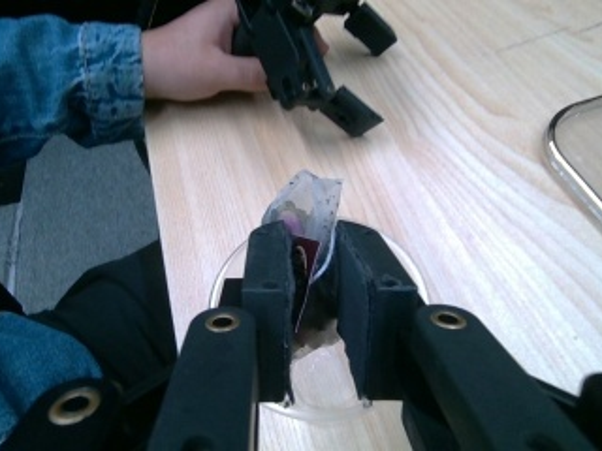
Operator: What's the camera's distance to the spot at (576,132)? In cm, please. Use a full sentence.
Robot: The estimated depth of the spot at (576,132) from the camera is 28.0 centimeters.
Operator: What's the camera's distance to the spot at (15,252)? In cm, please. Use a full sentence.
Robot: The estimated depth of the spot at (15,252) from the camera is 108.2 centimeters.
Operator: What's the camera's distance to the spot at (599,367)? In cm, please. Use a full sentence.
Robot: The estimated depth of the spot at (599,367) from the camera is 20.1 centimeters.
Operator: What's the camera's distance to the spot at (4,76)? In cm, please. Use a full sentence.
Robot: The estimated depth of the spot at (4,76) from the camera is 25.2 centimeters.
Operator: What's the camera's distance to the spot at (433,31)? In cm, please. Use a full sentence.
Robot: The estimated depth of the spot at (433,31) from the camera is 35.8 centimeters.
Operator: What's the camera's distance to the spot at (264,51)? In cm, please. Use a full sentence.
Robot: The estimated depth of the spot at (264,51) from the camera is 26.4 centimeters.
